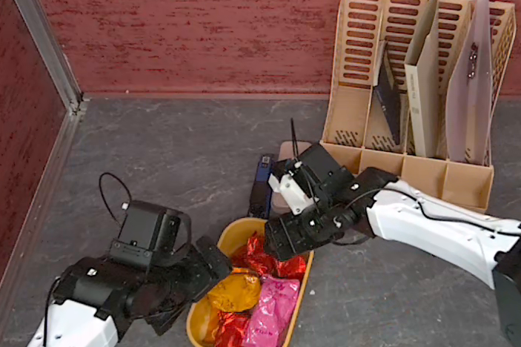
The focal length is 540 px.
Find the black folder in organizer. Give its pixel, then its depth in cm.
(390, 97), 103.9 cm
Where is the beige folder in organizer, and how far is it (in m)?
(421, 64), 0.866 m
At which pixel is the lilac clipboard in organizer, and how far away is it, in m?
(469, 97), 1.192 m
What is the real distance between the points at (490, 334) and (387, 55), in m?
0.556
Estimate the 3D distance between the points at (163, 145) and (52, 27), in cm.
33.3
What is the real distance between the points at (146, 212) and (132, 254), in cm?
4.9
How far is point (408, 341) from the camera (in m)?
0.884
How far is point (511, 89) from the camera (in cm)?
126.5
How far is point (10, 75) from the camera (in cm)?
102.8
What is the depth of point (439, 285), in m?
0.948
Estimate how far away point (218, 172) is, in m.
1.100
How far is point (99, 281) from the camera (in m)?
0.547
